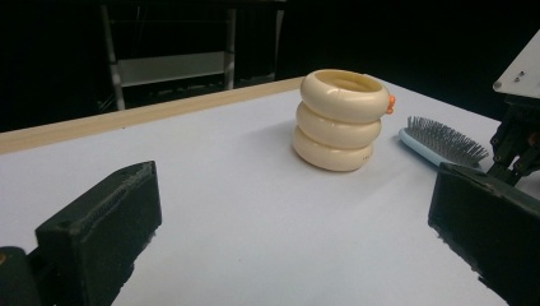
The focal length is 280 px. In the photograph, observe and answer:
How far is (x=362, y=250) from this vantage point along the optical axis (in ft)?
0.789

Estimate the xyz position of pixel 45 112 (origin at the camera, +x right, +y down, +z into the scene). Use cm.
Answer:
(-97.9, -17.5, 119.2)

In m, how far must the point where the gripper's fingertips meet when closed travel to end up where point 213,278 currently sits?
0.132

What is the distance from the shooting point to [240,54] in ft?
7.579

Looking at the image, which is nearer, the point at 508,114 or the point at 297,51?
the point at 508,114

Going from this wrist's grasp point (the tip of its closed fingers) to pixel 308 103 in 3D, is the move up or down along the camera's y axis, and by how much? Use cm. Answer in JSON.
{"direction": "up", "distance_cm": 6.2}

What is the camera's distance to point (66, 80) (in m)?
1.167

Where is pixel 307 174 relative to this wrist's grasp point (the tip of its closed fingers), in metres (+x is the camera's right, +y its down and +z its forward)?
(0.034, 0.017, 0.213)

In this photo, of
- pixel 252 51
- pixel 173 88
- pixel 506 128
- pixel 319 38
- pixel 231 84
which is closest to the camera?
pixel 506 128

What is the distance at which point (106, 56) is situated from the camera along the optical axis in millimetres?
1413

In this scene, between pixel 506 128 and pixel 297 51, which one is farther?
pixel 297 51

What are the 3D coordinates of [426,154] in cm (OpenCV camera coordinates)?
(20.9, 0.2, 37.0)

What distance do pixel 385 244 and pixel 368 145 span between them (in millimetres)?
120

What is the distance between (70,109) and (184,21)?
797 millimetres

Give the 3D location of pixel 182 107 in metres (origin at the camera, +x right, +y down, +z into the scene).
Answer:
(-0.150, -0.078, 0.473)

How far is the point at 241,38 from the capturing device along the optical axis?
2.246 m

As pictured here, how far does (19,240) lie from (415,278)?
1.018 feet

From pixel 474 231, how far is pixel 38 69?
1.456 meters

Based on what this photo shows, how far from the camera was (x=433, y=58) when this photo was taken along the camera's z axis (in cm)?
101.6

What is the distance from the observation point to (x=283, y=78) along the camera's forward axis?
1.729 metres

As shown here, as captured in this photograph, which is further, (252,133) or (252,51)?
(252,51)

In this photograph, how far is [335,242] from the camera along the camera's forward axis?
0.244 meters

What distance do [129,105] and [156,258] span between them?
189.2cm

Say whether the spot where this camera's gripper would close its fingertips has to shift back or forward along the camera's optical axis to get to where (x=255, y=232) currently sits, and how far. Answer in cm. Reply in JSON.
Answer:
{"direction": "forward", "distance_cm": 13.0}

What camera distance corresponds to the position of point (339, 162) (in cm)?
31.8

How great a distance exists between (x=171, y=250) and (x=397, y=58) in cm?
119.7

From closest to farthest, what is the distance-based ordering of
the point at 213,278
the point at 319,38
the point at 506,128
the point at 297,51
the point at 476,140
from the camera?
the point at 213,278 < the point at 506,128 < the point at 476,140 < the point at 319,38 < the point at 297,51
